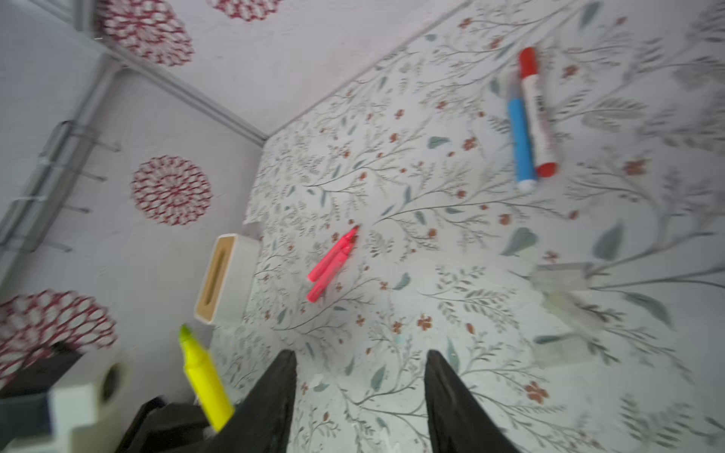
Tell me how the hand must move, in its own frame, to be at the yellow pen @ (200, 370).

Using the gripper's own axes, the move from the fingertips to the yellow pen @ (200, 370) is 4.0 inches to the left, 2.7 inches down and 1.8 inches forward.

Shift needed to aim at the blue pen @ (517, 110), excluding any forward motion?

Approximately 6.6 inches to the right and 2.5 inches up.

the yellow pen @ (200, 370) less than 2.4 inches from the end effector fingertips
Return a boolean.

False

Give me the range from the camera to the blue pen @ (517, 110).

Approximately 10.4 inches.

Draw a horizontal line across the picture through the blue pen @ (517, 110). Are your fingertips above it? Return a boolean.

False.

